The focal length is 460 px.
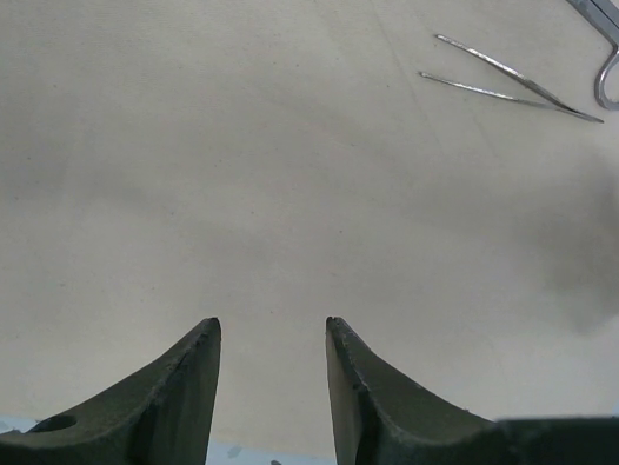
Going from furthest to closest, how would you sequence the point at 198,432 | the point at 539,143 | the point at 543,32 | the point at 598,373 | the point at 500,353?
the point at 598,373 > the point at 500,353 > the point at 539,143 > the point at 543,32 > the point at 198,432

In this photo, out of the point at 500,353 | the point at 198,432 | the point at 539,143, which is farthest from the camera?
the point at 500,353

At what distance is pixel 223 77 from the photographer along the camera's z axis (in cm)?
18.1

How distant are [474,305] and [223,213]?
153 millimetres

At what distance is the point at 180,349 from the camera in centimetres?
11.2

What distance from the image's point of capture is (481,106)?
0.212 m

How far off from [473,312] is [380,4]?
0.562 ft

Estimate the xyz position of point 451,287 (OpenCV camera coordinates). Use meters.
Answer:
(0.077, 0.030, 0.252)

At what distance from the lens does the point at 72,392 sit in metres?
0.223

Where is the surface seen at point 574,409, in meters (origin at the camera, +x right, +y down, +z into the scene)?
(0.190, 0.127, 0.326)

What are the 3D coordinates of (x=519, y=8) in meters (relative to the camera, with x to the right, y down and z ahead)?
(0.089, -0.095, 0.198)

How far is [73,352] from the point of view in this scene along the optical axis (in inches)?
8.45

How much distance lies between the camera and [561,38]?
0.680 ft

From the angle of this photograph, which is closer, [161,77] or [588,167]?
[161,77]

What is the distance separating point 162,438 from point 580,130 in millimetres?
237

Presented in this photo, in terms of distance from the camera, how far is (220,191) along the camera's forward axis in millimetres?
200

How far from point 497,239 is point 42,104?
0.220 m

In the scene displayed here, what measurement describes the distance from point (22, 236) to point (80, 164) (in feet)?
0.133

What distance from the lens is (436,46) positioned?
19.6 centimetres

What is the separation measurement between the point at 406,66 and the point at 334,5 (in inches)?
1.56

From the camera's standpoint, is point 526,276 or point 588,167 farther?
point 526,276

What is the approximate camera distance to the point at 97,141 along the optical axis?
0.180 metres

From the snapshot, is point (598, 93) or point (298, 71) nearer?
point (298, 71)
